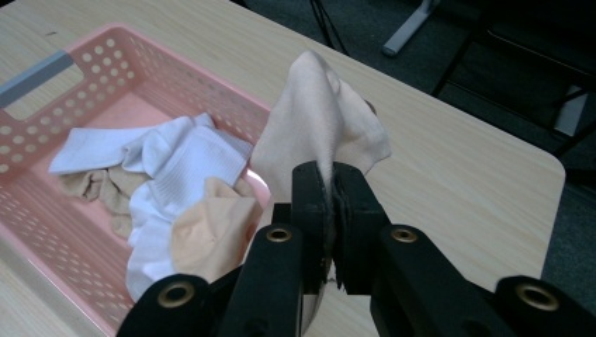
| the pink plastic basket near (106, 63) camera distance | 347 millimetres. |
| the surface at (442, 170) distance from lens | 357 millimetres. |
| the surface at (207, 149) depth value | 329 millimetres. |
| the surface at (426, 191) depth estimate | 342 millimetres. |
| estimated depth of the surface at (473, 259) | 308 millimetres. |
| depth at the surface at (550, 301) | 56 millimetres. |
